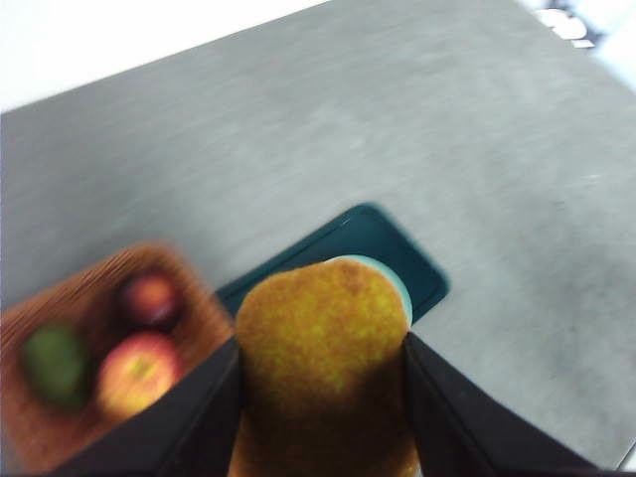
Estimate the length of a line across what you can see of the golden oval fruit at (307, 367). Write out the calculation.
Real size ~ 3.9 cm
Edges: (243, 367), (400, 367)
Size in pixels = 400 - 243 = 157 px
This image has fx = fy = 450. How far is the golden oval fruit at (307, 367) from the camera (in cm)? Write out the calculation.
Depth = focal length * real size / size in pixels = 450 * 3.9 / 157 = 11.2 cm
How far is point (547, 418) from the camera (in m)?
0.510
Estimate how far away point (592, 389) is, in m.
0.537
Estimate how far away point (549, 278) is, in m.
0.603
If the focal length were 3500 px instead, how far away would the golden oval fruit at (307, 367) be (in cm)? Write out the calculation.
Depth = focal length * real size / size in pixels = 3500 * 3.9 / 157 = 86.9 cm
